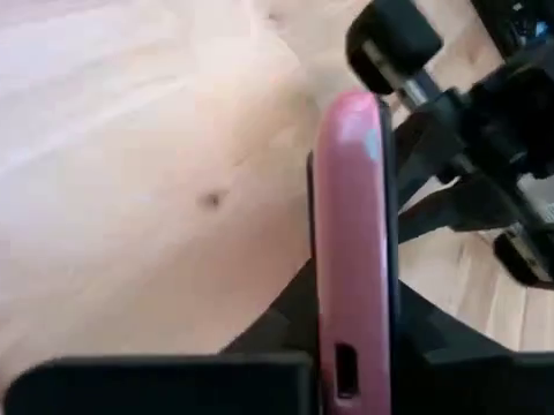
Find the distance between the phone @ (353, 231) and the camera. Use a full sentence.
=> The camera depth at the phone @ (353, 231) is 5.5 centimeters.
Find the distance between the spot at (55, 89) and the camera. Use a full sentence.
=> The camera depth at the spot at (55, 89) is 13.9 centimeters.
Find the distance between the spot at (234, 333) and the camera. Use a full sentence.
=> The camera depth at the spot at (234, 333) is 15.0 centimeters.
Find the distance between the spot at (201, 268) and the camera. Use a full sentence.
=> The camera depth at the spot at (201, 268) is 15.0 centimeters.
